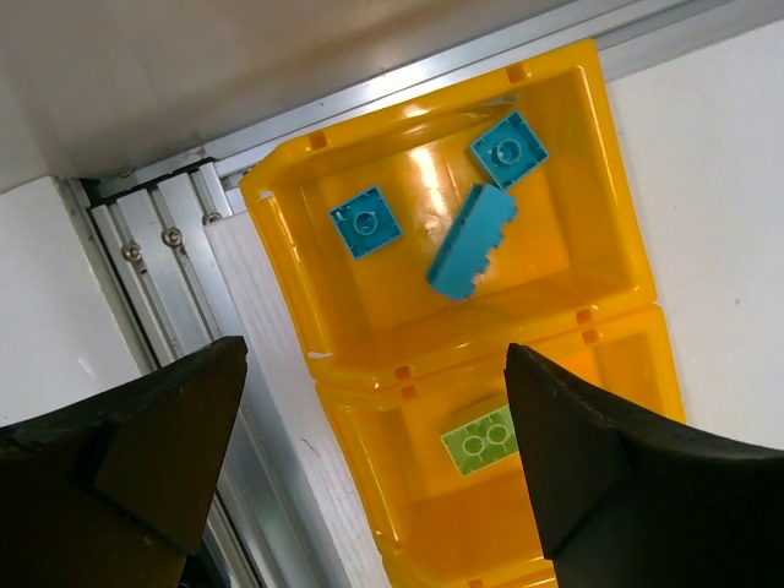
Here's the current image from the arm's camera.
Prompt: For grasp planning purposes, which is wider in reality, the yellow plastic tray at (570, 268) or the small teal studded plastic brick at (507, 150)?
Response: The yellow plastic tray.

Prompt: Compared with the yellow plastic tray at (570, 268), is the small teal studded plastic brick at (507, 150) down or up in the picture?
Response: Up.

